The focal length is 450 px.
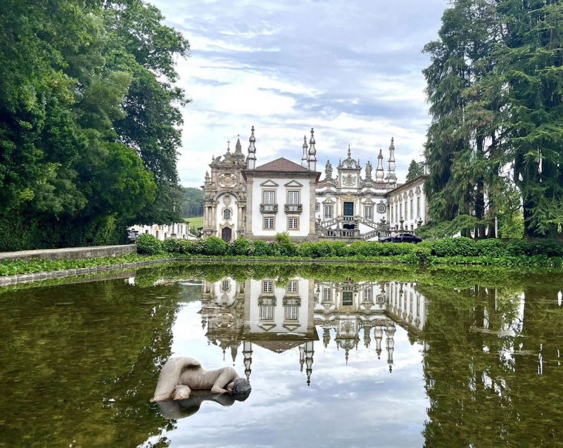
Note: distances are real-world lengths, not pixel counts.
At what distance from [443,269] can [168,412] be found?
19.3 metres

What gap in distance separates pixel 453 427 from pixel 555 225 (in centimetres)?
2524

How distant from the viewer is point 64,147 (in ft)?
55.9

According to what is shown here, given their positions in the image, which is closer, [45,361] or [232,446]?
[232,446]

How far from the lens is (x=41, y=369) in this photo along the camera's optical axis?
489cm

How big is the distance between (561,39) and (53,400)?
29976mm

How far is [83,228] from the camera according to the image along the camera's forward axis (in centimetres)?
2406

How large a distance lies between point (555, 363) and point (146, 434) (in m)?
4.68

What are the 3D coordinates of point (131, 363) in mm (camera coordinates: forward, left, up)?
(5195, 1736, -1610)

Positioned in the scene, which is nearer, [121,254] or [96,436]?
[96,436]

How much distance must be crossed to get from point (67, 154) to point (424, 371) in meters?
16.3

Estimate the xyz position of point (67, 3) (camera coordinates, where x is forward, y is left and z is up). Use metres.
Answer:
(13.73, 6.52, 6.73)

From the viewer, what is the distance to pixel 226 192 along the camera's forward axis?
49.3 metres

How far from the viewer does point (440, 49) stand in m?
30.5

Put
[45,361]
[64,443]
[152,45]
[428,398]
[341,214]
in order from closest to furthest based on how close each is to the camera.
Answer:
[64,443] < [428,398] < [45,361] < [152,45] < [341,214]

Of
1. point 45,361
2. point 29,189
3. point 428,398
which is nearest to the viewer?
point 428,398

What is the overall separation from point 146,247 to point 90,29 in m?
12.1

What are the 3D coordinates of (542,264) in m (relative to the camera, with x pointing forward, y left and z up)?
(23.67, -13.76, -2.11)

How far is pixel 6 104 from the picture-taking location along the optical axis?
14.5 meters

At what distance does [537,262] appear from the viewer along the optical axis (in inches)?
939

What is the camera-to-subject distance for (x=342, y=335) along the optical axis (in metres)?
7.00

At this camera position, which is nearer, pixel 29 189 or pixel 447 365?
pixel 447 365

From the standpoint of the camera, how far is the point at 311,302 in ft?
33.7
